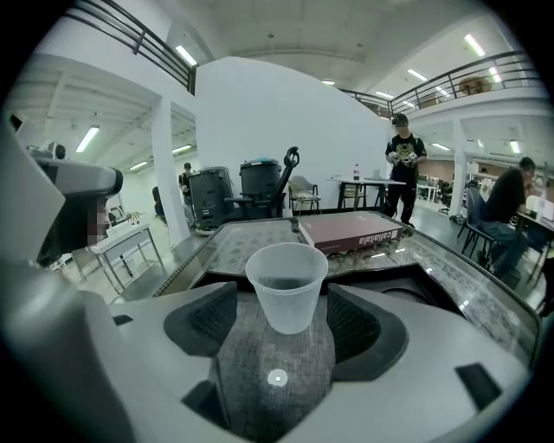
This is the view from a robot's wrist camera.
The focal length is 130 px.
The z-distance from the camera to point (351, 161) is 7 ft.
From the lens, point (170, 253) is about 5 ft away.
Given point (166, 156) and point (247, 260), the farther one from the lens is point (166, 156).
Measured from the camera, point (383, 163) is 7 ft away.
